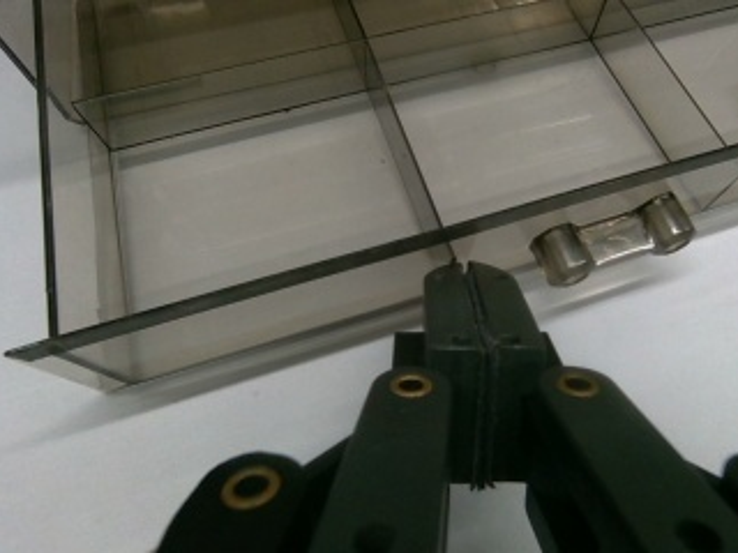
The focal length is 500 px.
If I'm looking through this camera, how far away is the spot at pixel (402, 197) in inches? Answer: approximately 5.2 inches
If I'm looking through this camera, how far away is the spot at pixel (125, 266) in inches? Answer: approximately 5.1 inches
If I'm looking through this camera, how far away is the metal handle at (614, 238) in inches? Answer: approximately 3.7 inches
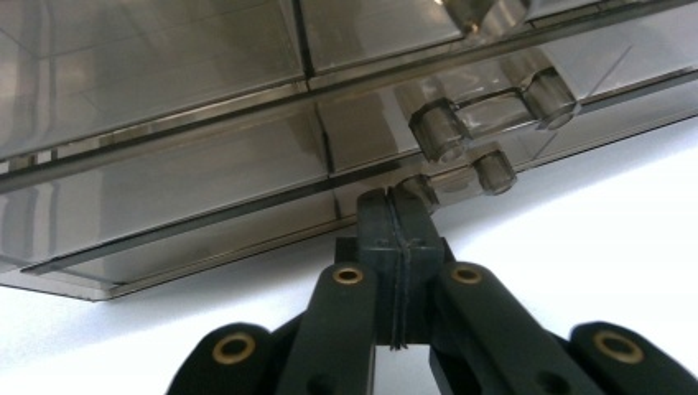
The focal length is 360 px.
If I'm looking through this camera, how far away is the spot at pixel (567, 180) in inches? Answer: approximately 5.1 inches
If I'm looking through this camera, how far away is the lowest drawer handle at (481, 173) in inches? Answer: approximately 3.8 inches
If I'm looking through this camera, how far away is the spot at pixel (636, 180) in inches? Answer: approximately 5.1 inches
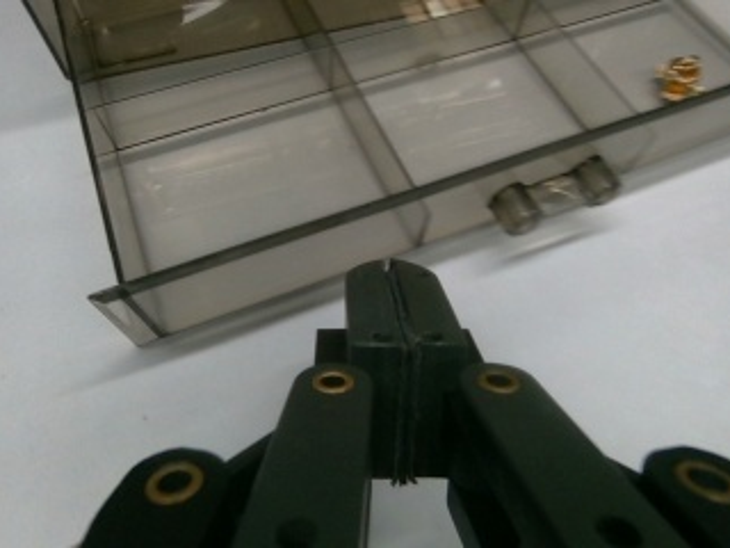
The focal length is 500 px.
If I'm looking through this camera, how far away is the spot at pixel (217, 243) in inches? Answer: approximately 5.5 inches
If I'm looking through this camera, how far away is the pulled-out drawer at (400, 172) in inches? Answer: approximately 6.0 inches
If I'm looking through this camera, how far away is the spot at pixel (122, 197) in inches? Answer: approximately 5.7 inches
